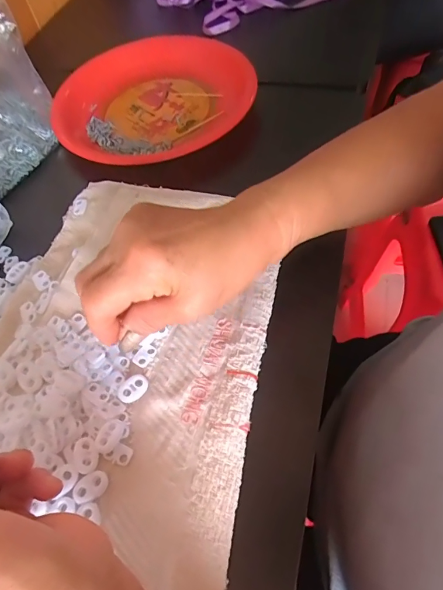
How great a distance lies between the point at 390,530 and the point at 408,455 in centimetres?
4.6

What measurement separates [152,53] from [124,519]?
0.51 m

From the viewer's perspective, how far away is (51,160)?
462mm

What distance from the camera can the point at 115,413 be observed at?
26.8cm

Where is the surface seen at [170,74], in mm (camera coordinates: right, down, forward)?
(-65, -282, 507)

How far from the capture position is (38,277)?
0.33 m

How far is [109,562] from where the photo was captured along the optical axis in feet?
0.58

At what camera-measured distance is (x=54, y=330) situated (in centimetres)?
29.7

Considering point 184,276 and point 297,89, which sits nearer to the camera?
point 184,276

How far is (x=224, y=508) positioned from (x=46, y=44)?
73.8cm

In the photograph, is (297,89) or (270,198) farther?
(297,89)

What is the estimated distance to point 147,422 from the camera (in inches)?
10.68

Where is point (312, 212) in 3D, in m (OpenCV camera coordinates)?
(0.058, -0.052, 0.251)

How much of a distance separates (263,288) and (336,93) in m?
0.30

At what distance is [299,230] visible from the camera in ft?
0.82

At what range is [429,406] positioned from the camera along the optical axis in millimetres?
239

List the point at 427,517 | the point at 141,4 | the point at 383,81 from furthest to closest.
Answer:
the point at 383,81 > the point at 141,4 > the point at 427,517

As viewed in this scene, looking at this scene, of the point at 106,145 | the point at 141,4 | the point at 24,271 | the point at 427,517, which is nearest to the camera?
the point at 427,517

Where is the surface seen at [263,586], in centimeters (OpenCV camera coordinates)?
(5.8, 39.9, 54.3)

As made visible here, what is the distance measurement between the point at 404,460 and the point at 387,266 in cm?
86.8

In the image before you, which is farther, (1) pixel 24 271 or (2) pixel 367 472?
(1) pixel 24 271

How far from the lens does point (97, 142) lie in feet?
1.46

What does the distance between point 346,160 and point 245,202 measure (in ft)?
0.28
